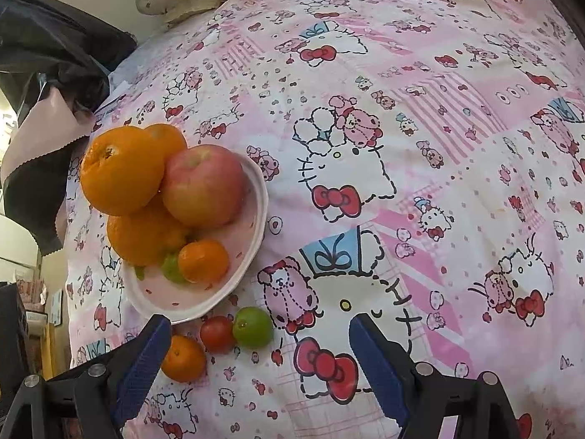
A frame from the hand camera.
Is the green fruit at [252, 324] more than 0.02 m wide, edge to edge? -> yes
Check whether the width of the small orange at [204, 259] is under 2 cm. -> no
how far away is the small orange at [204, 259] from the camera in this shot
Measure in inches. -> 8.5
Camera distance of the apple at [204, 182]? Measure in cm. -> 20.6
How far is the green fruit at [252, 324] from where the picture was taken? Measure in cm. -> 19.0
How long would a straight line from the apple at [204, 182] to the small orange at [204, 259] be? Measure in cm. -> 6.5
